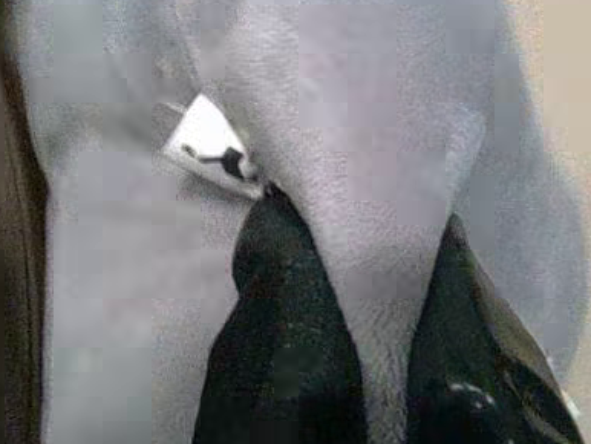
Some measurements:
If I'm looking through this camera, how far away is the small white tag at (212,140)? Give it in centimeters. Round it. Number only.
11
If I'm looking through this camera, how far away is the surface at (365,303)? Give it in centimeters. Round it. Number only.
7
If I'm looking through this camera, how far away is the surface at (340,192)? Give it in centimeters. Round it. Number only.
7
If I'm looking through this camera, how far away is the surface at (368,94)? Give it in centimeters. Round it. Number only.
8
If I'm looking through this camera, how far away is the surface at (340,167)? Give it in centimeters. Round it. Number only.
7
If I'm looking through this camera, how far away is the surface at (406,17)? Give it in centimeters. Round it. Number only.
9
